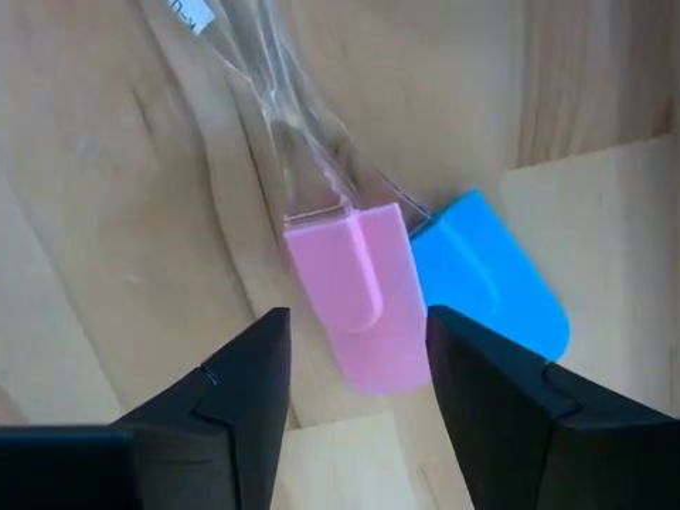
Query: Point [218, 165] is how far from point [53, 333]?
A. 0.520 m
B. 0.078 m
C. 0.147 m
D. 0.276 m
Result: B.
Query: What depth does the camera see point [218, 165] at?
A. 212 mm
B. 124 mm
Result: B.
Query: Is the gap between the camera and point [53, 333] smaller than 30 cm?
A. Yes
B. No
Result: A.
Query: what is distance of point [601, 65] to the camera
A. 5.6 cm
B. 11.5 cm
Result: B.
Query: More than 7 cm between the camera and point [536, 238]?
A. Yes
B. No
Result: A.
